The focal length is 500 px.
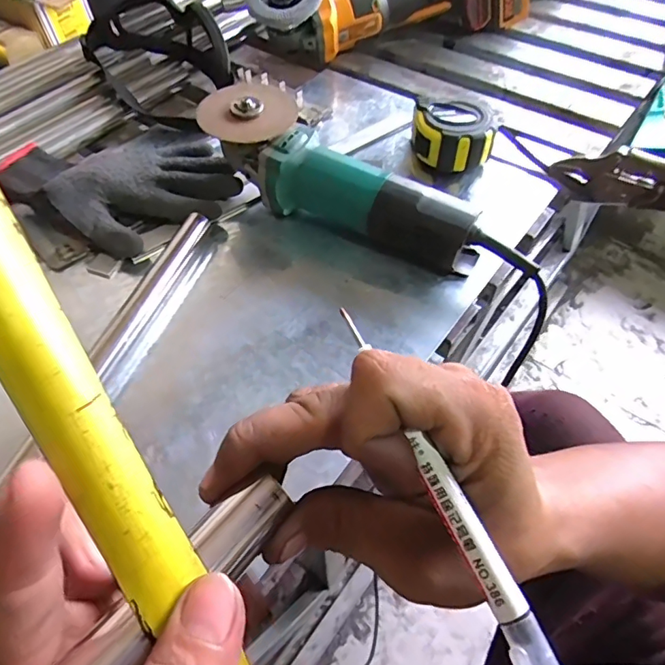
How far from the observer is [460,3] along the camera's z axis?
671 millimetres

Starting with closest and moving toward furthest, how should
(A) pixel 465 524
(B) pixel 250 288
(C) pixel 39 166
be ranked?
(A) pixel 465 524, (B) pixel 250 288, (C) pixel 39 166

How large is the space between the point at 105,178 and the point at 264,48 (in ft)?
1.258

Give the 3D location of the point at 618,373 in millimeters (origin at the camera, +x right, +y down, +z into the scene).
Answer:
(754, 107, 1324)

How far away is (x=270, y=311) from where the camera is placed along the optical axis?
1.389 feet

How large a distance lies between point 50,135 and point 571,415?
0.662m

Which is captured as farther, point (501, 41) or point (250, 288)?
point (501, 41)

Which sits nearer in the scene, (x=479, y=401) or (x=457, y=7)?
(x=479, y=401)

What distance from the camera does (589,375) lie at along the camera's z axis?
1.339 m

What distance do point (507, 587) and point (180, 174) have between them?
45.7 cm

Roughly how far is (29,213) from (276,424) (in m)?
0.435

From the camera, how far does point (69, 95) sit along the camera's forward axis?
57.2 centimetres

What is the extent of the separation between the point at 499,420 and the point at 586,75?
66.6cm

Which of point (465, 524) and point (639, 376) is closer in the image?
point (465, 524)

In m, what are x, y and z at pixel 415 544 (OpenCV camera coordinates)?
(0.031, 0.079, 0.185)

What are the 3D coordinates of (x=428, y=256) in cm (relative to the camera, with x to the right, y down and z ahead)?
(8.3, -6.6, 43.2)

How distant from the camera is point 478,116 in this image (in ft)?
1.653

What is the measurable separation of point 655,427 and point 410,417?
132.7 cm

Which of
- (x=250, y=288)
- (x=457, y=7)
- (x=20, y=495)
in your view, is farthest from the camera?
(x=457, y=7)

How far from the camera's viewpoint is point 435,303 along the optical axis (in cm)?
42.6

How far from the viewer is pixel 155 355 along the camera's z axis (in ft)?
1.301

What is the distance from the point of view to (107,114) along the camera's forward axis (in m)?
0.572

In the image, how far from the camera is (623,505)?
10.20 inches
